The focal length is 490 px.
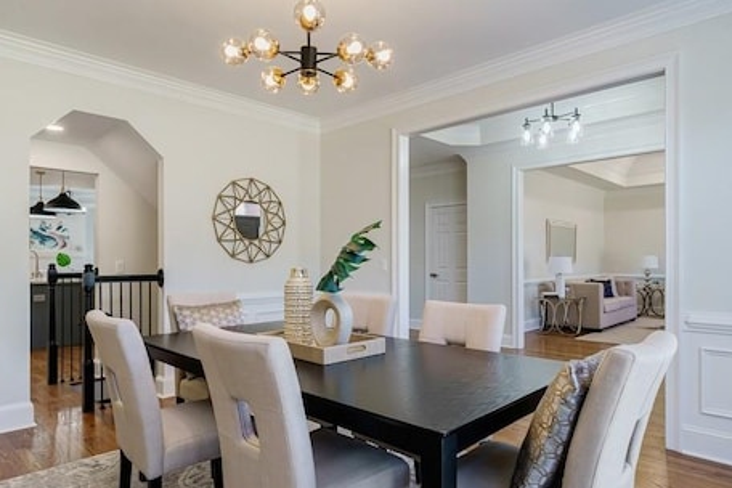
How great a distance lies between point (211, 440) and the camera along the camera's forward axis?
1.93 meters

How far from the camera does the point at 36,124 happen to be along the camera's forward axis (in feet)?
10.7

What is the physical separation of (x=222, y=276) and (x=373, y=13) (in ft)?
8.38

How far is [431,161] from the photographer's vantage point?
7.28 metres

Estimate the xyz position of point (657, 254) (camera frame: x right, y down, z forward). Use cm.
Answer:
(556, 21, 961)

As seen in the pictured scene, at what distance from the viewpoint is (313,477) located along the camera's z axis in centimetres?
136

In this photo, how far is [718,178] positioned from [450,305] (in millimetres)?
1652

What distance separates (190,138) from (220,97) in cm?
48

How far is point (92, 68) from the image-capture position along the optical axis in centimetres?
352

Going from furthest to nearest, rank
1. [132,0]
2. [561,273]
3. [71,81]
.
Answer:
[561,273] > [71,81] > [132,0]

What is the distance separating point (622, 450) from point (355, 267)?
1163 millimetres

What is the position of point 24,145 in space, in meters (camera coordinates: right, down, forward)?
(-2.29, -0.66, 3.22)

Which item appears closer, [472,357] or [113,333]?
[113,333]

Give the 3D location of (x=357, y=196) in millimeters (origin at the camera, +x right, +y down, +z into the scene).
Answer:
(-91, -452, 4716)

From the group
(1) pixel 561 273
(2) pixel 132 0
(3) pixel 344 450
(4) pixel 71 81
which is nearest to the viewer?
(3) pixel 344 450

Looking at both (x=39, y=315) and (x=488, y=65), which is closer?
(x=488, y=65)

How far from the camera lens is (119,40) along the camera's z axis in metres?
3.21

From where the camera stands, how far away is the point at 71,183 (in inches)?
264

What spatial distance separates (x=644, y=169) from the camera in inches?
365

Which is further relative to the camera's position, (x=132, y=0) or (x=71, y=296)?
(x=71, y=296)

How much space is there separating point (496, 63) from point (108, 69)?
2873 millimetres

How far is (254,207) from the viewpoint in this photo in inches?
181

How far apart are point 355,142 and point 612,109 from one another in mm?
2899
